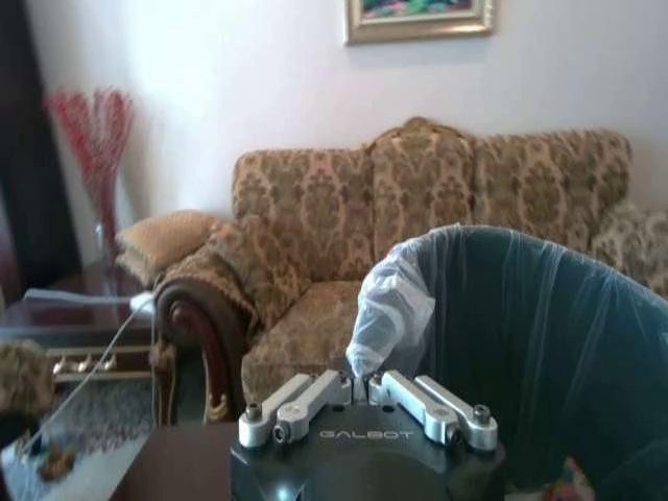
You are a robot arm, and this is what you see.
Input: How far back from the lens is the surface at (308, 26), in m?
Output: 1.898 m
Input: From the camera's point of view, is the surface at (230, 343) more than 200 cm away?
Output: nope
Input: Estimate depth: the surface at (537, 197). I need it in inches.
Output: 66.4 in
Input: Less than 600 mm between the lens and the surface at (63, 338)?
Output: nope
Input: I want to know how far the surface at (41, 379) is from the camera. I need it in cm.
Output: 95.0 cm
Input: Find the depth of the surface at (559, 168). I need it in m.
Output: 1.680 m
